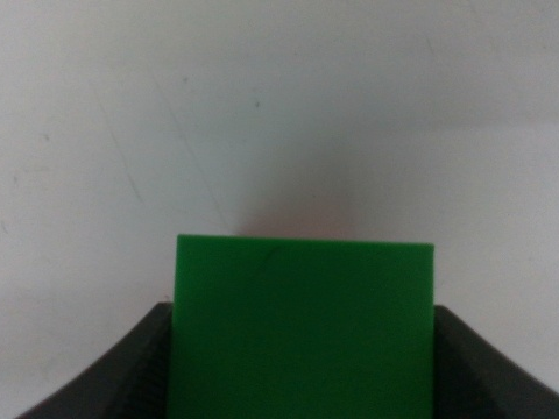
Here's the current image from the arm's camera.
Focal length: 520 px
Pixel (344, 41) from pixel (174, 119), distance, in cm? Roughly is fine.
approx 8 centimeters
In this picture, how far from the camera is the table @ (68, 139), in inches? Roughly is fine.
The camera is 8 inches from the table @ (68, 139).
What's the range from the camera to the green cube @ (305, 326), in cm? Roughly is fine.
Estimated at 10 centimeters.
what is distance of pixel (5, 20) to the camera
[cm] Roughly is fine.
Estimated at 21 centimeters.
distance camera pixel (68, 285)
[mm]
That's 192 millimeters.
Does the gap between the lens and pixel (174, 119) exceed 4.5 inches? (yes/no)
Yes
